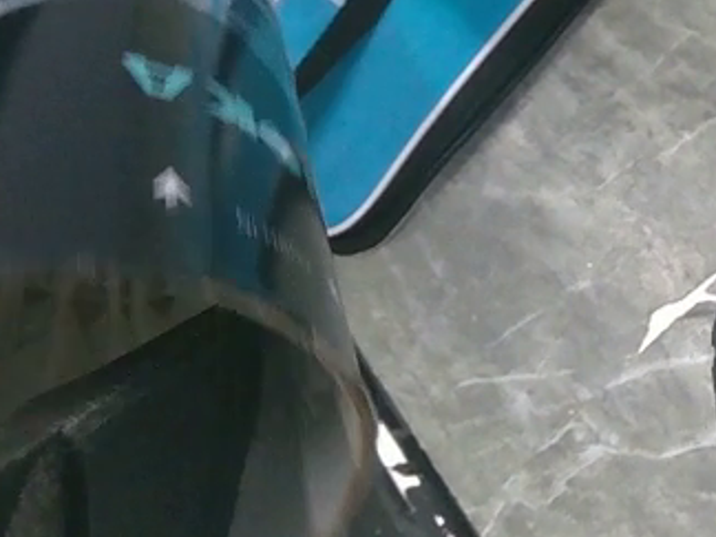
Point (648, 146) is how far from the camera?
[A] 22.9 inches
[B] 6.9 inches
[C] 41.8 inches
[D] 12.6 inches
D
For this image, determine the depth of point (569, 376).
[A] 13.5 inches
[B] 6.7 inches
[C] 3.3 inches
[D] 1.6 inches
A
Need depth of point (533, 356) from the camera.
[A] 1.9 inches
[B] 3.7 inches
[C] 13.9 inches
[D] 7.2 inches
C
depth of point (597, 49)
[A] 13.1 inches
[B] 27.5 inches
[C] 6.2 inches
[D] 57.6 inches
A
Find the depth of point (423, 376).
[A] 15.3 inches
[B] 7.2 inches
A
